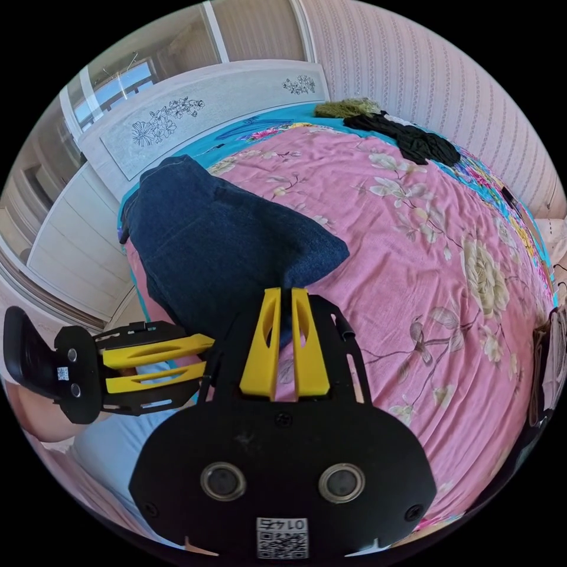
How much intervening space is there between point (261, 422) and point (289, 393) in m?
0.141

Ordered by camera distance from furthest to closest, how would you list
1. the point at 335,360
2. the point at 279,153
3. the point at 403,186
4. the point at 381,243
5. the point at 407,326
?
the point at 279,153, the point at 403,186, the point at 381,243, the point at 407,326, the point at 335,360

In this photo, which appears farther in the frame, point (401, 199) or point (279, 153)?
point (279, 153)

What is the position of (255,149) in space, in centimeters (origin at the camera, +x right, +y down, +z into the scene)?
(-10.6, -50.4, 46.3)

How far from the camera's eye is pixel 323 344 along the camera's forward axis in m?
0.076

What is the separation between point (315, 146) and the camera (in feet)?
1.265

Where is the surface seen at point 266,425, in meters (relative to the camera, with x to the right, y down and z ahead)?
(-0.006, 0.043, 0.042)

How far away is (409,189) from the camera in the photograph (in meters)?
0.279

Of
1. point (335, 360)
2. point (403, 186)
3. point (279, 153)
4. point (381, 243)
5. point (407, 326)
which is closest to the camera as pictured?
point (335, 360)

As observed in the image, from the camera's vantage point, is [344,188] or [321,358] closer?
[321,358]

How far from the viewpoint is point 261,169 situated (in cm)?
36.5

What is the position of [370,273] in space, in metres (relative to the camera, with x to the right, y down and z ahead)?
(0.118, -0.023, 0.209)

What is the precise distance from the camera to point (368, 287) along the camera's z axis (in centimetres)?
20.0

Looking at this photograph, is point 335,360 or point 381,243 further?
point 381,243

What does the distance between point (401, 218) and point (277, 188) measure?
25.2 centimetres

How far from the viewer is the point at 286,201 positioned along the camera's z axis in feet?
0.911

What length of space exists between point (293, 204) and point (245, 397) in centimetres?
29.3

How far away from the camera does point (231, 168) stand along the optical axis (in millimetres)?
406

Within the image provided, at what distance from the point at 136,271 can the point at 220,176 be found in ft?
1.116

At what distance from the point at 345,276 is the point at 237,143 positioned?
791mm

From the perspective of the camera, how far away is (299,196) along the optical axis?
0.282 metres

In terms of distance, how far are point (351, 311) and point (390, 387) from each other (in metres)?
0.103

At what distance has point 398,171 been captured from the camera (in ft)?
1.003
